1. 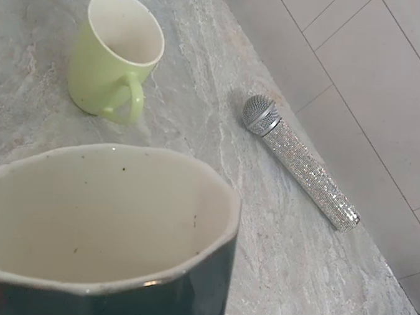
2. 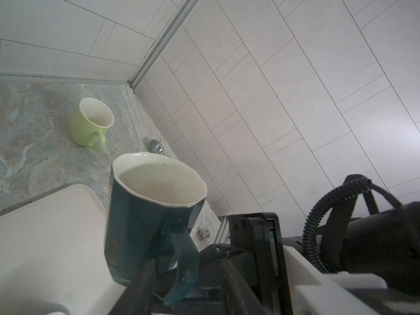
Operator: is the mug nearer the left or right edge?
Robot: left
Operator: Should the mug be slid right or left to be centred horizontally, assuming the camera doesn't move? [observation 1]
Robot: right
